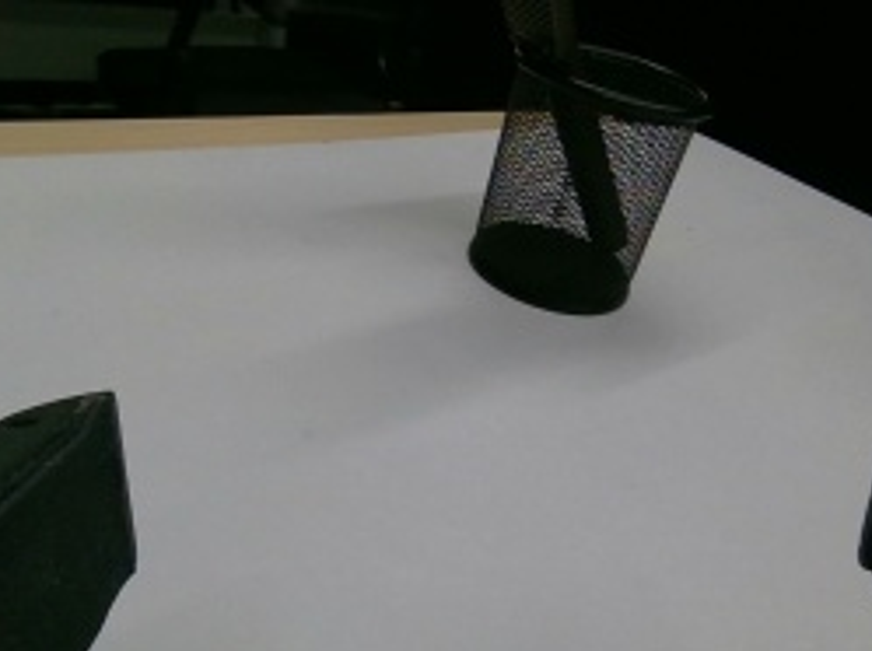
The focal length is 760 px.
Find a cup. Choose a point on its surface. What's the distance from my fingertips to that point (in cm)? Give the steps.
Where the fingertips would meet: pixel (516, 464), depth ≈ 11.2 cm
Cup: pixel (583, 173), depth ≈ 31.7 cm
Ahead = object depth - fingertip depth = 31.7 - 11.2 = 20.5 cm
Right of the fingertips ≈ 4.7 cm
Down from the fingertips ≈ -11.0 cm
Straight-line distance = sqrt(ahead^2 + right^2 + down^2) = sqrt(20.5^2 + 4.7^2 + (-11.0)^2) = 23.7 cm
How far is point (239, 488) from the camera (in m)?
0.223
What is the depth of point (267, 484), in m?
0.227
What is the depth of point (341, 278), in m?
0.335
